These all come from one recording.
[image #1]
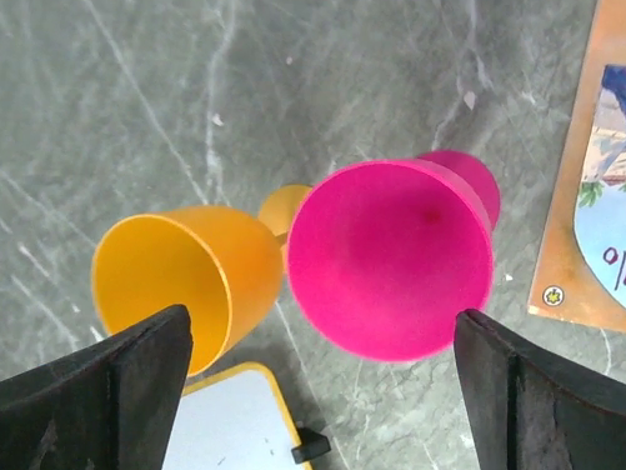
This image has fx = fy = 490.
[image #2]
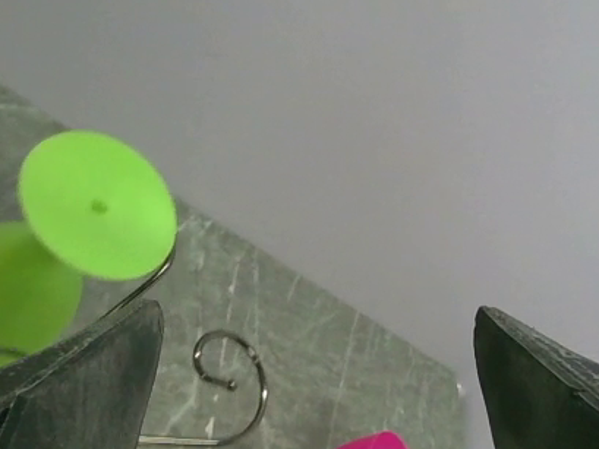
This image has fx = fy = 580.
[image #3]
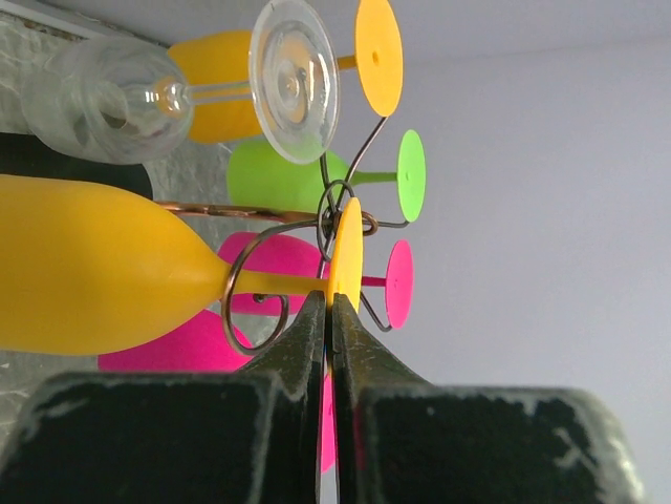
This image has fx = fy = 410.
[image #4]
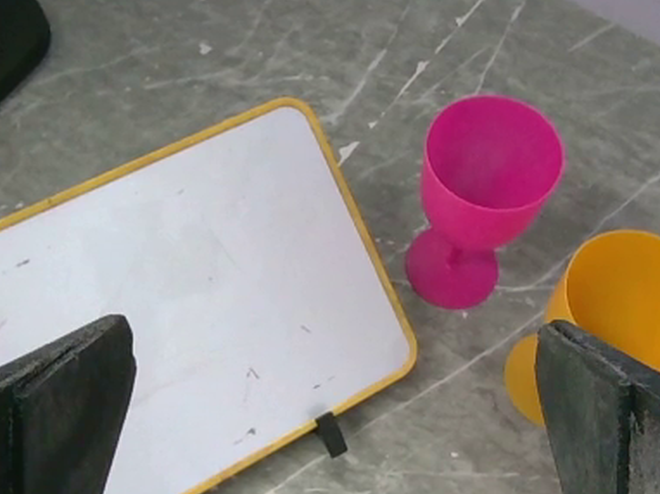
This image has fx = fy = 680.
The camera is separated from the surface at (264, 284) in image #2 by 33.3 inches.
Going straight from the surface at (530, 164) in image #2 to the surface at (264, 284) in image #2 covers 15.8 inches.
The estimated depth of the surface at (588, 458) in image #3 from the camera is 1.3 inches.
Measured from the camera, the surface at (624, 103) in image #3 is 21.0 inches away.
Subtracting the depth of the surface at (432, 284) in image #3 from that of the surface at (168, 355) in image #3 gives -16.3 inches.
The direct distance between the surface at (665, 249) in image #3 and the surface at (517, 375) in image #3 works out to 10.7 inches.
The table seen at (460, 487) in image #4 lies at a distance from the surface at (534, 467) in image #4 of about 2.2 inches.
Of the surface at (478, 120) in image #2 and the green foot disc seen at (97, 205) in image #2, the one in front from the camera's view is the green foot disc seen at (97, 205) in image #2.
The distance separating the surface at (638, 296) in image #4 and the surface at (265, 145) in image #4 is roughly 10.0 inches.
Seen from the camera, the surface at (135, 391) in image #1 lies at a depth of 4.2 inches.
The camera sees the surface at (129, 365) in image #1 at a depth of 4.1 inches.
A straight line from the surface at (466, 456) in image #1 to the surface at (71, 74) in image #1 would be 18.2 inches long.
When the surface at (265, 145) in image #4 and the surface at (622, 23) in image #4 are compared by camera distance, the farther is the surface at (622, 23) in image #4.
